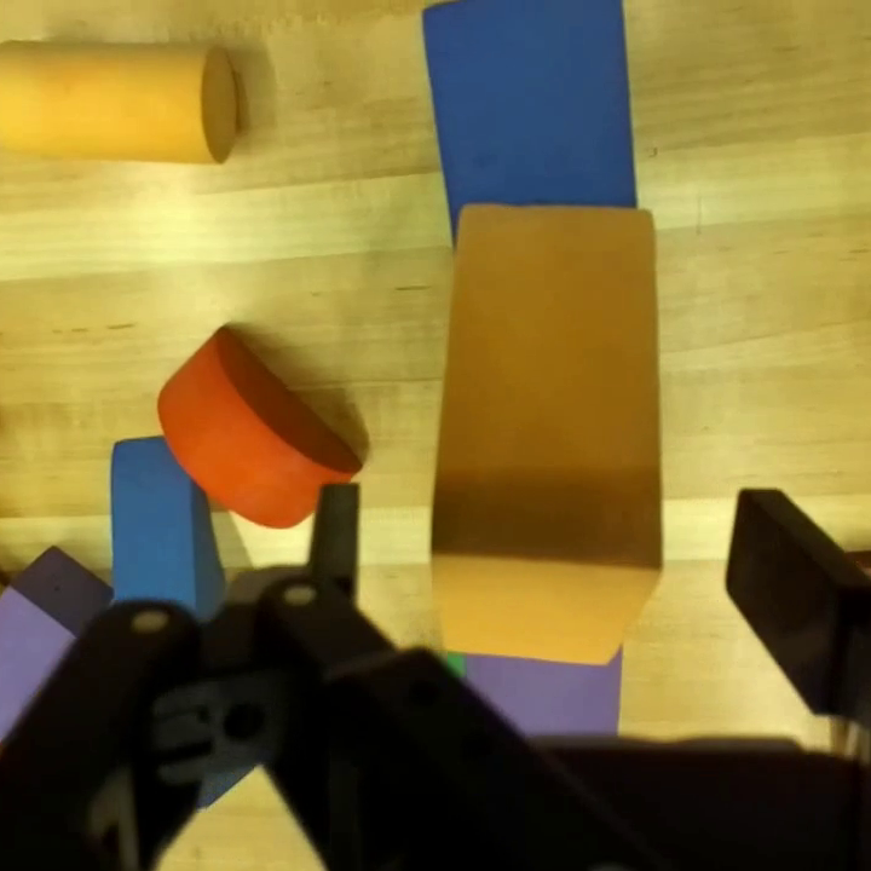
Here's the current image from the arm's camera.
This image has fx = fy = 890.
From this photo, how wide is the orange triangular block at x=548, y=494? 3.6 centimetres
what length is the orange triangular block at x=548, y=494 9.1 centimetres
